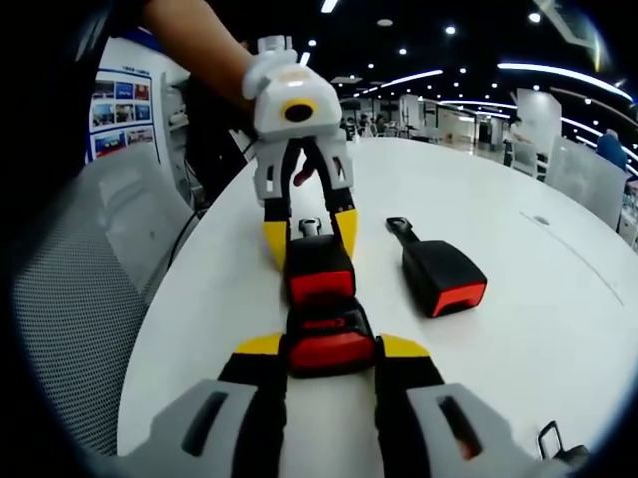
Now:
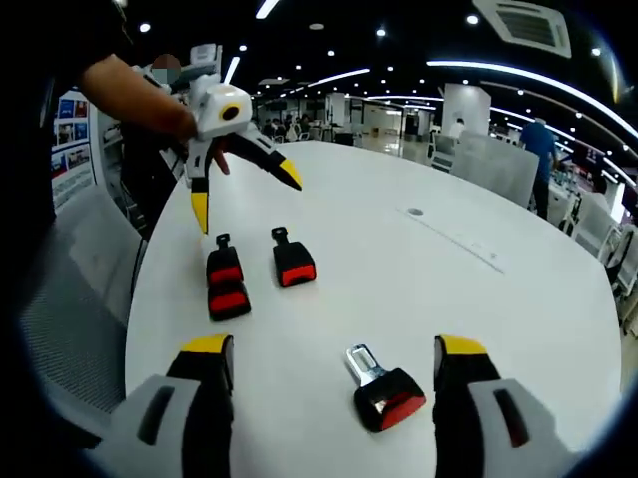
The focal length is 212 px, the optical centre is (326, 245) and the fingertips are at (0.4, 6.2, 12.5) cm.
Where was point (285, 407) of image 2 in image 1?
out of view
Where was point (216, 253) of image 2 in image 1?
[299, 241]
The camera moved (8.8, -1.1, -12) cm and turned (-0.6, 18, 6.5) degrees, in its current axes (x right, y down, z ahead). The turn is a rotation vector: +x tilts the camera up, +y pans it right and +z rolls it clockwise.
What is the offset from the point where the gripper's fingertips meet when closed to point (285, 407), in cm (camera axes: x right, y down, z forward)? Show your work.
Match in image 1: out of view, so can't triangulate
Depth ≈ 14.3 cm
Right of the camera ≈ -3.6 cm
Down from the camera ≈ 14.3 cm
Offset = (right, down, depth) - fingertips = (-3.6, 14.3, 14.3) - (0.4, 6.2, 12.5) = (-4.0, 8.1, 1.8) cm
Would the fingertips close on that exact spot? no
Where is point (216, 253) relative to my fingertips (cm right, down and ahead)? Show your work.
Match in image 1: (299, 241)
Lens distortion: too large to triangulate
Depth ≈ 28.0 cm
Right of the camera ≈ -16.0 cm
Down from the camera ≈ 1.2 cm
Offset = (right, down, depth) - fingertips = (-16.0, 1.2, 28.0) - (0.4, 6.2, 12.5) = (-16.4, -5.0, 15.5) cm
Would the fingertips close on that exact spot? no
